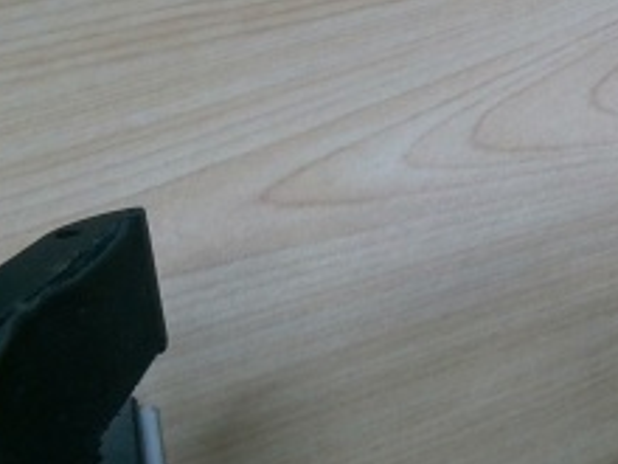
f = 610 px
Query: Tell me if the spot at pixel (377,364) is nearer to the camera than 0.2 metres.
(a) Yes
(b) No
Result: a
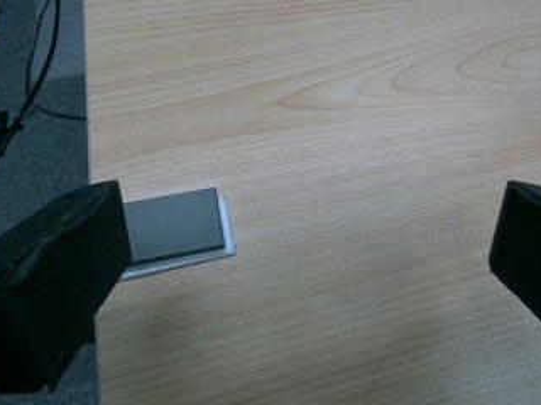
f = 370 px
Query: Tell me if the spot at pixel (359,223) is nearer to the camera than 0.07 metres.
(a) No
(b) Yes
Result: a
